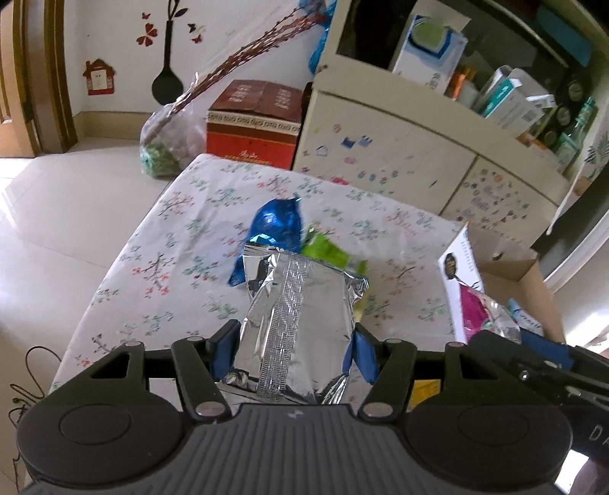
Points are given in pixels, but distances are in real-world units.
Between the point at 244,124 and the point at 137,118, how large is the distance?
596 mm

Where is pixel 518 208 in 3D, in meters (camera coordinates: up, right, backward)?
(0.098, 0.410, -0.396)

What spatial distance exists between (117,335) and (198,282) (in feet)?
0.332

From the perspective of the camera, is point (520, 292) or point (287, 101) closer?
point (520, 292)

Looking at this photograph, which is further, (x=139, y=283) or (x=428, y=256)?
(x=428, y=256)

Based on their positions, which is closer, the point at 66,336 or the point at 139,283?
the point at 139,283

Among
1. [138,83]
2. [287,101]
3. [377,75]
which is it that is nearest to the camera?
[377,75]

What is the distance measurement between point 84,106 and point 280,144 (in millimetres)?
910

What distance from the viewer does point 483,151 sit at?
1.119 feet

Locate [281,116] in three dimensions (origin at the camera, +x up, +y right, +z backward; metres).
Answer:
(0.304, -0.030, -0.540)

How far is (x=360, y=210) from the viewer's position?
404mm

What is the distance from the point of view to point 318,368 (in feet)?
0.387

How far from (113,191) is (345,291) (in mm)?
840

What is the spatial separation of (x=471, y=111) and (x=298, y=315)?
385 mm

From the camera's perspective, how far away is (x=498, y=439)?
0.041 meters

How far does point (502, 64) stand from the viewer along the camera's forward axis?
29.3 cm

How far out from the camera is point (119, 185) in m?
0.730

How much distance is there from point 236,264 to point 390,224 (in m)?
0.236

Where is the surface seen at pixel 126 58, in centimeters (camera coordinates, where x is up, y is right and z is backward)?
(68.8, -57.4, -64.5)

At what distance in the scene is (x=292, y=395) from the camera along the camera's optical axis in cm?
11.2

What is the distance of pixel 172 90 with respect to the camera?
0.754m

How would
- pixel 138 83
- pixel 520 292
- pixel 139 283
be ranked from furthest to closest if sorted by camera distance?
pixel 138 83 → pixel 520 292 → pixel 139 283

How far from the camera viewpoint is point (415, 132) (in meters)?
0.349
